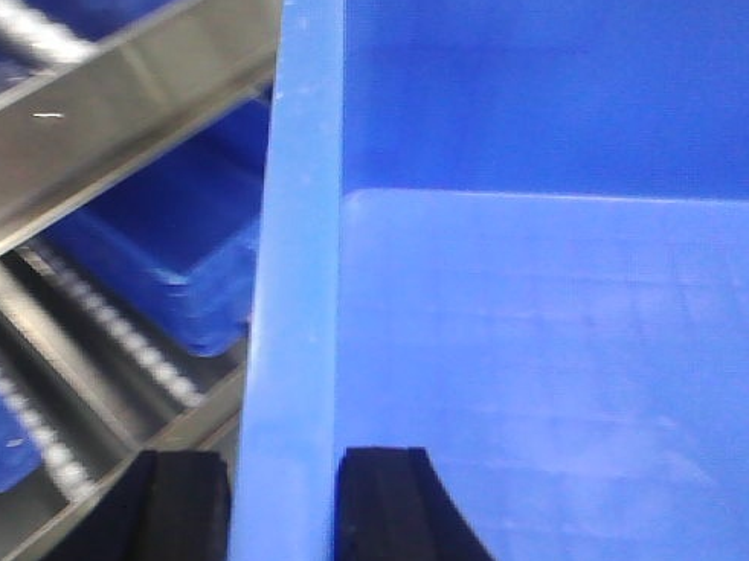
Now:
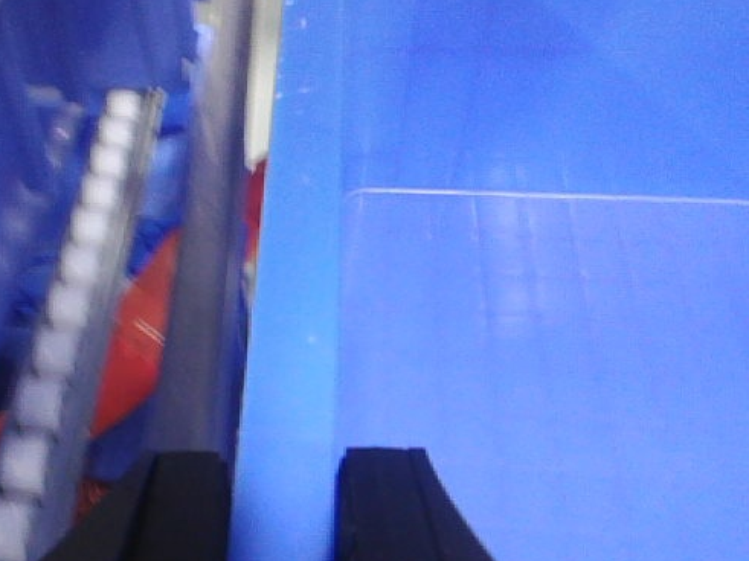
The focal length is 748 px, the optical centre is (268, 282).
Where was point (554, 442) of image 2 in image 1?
[554, 441]
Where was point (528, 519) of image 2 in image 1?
[528, 518]
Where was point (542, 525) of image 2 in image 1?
[542, 524]
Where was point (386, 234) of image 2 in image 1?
[385, 232]
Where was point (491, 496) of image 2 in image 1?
[491, 495]
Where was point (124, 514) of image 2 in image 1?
on the gripper
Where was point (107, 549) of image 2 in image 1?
on the gripper
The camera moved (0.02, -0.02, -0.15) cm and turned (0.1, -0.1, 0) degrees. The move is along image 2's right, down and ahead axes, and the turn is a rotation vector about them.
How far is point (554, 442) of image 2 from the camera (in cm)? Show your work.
Match in image 1: (554, 441)
Lens distortion: small
With the camera's turn undone = (554, 441) rotated by (-0.1, 0.1, 0) degrees = (556, 442)
Disparity in x = 556 − 554 = 2 px, too small to triangulate
Depth ≈ 28.5 cm
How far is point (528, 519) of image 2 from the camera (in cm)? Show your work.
Match in image 1: (528, 518)
Lens distortion: small
With the camera's turn undone = (528, 518) rotated by (-0.1, 0.1, 0) degrees = (530, 520)
Disparity in x = 530 − 528 = 2 px, too small to triangulate
Depth ≈ 26.6 cm
